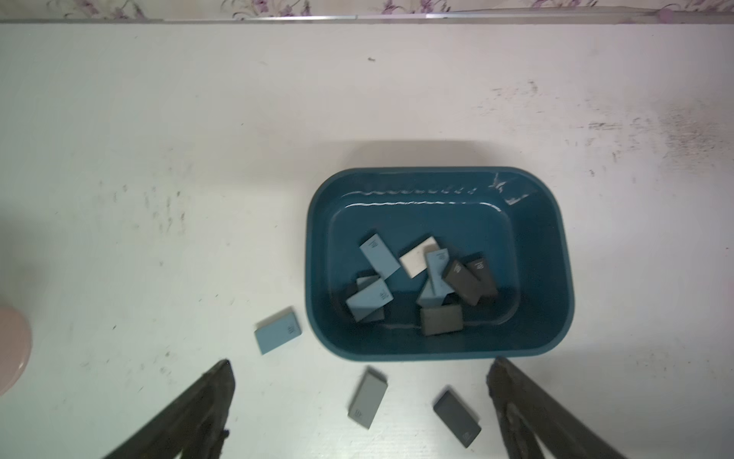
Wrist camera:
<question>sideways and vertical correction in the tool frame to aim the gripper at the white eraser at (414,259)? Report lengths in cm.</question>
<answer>The sideways and vertical offset from the gripper's axis to the white eraser at (414,259) is 5.7 cm to the right and 7.3 cm down.</answer>
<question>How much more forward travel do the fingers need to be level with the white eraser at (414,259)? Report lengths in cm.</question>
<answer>Around 18.0 cm to go.</answer>
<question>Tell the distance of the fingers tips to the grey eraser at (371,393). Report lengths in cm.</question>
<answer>Roughly 20.5 cm.</answer>
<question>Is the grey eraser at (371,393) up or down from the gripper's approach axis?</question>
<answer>In the gripper's frame, the vertical direction toward the grey eraser at (371,393) is down.</answer>
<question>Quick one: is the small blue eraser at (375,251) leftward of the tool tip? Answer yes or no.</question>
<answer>no</answer>
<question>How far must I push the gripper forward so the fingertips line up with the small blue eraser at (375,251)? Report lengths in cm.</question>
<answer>Around 18.4 cm forward.</answer>
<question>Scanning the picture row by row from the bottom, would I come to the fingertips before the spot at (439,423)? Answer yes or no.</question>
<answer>No.</answer>
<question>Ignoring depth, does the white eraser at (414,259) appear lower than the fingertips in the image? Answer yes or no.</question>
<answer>No.</answer>
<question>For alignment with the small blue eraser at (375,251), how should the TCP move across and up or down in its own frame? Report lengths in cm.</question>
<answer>Go 1.4 cm to the right and 6.6 cm down.</answer>
